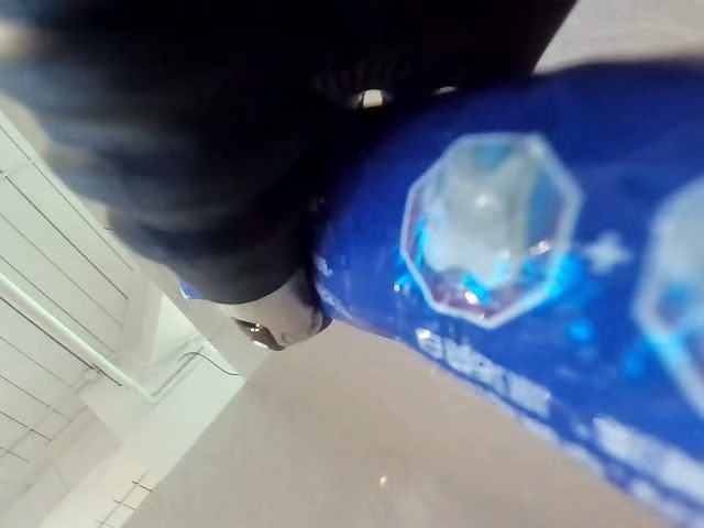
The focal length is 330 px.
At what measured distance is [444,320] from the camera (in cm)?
6.1

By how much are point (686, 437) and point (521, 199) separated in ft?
0.115

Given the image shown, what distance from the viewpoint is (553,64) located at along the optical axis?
31.7 centimetres

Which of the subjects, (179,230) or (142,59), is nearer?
(142,59)

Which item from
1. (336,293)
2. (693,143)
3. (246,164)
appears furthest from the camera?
(336,293)

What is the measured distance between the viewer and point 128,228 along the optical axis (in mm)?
70

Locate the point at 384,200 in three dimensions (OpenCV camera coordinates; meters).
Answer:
(0.008, -0.015, 0.066)

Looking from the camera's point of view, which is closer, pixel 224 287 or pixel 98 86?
pixel 98 86

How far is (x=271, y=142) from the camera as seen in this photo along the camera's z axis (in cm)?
6.0

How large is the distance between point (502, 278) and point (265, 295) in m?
0.056

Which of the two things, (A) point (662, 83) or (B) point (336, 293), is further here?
(B) point (336, 293)

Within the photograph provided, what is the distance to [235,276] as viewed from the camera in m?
0.076

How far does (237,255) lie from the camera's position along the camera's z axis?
0.072 meters

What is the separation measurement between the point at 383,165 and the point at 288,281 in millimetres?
38

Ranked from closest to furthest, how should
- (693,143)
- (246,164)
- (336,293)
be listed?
(693,143) → (246,164) → (336,293)

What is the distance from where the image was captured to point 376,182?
6.7 centimetres

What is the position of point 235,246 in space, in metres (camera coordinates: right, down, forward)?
(-0.023, -0.006, 0.071)

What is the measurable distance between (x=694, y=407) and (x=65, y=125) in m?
0.096

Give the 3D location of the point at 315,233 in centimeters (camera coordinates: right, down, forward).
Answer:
(-0.7, -1.1, 8.3)

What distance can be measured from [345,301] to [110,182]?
2.14 inches

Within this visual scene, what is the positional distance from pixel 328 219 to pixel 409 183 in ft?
0.079

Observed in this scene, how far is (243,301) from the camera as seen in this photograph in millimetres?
85

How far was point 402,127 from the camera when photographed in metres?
0.064
